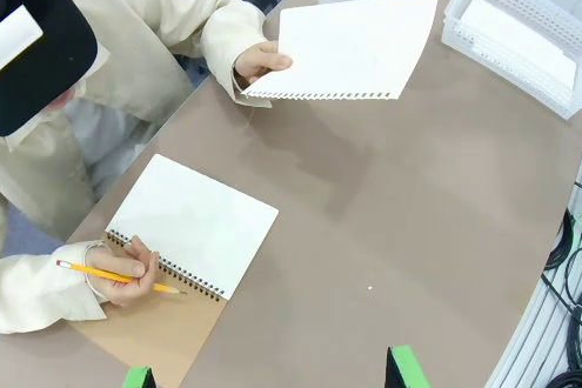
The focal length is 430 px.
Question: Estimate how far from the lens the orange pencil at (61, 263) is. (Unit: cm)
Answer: 51.3 cm

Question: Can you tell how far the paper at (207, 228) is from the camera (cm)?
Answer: 57.8 cm

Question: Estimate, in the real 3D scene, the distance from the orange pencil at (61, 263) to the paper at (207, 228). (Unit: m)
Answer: 0.200 m

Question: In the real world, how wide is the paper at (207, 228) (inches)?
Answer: 5.4 in

